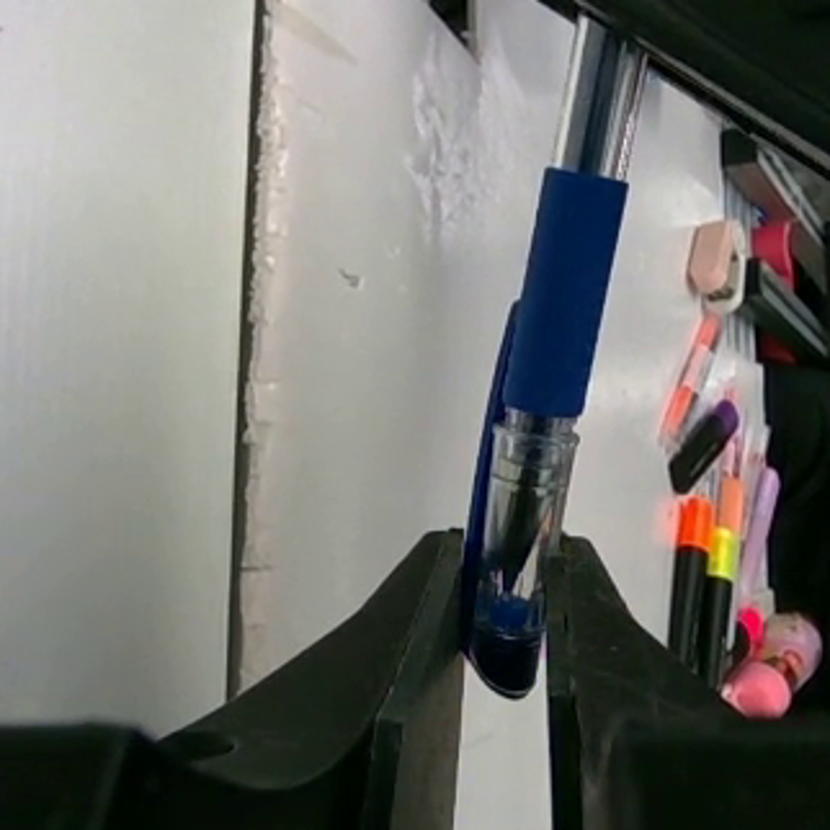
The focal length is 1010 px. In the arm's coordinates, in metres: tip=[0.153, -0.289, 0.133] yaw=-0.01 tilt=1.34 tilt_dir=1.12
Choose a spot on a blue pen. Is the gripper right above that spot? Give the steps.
Blue pen: pixel (527, 447)
Spot straight below the gripper: (500, 559)
Error right in the picture: about -0.023 m (as if seen from straight overhead; perspective puts the point's pixel right of the landing spot)
Error up in the picture: about 0.012 m
Picture right, in the arm's axes = (cos(yaw), sin(yaw)) = (cos(-0.01), sin(-0.01)) = (1.000, -0.010)
Picture up, in the arm's axes = (-sin(yaw), cos(yaw)) = (0.010, 1.000)
Move = error right * picture right + error up * picture up = -0.023 * (1.000, -0.010) + 0.012 * (0.010, 1.000) = (-0.023, 0.012) m
New position = tip + move = (0.153, -0.289) + (-0.023, 0.012) = (0.130, -0.277) m
Distance to move = sqrt((-0.023)^2 + 0.012^2) = 0.026 m
Lined up (within 0.02 m)? 0.026 >= 0.02, so no
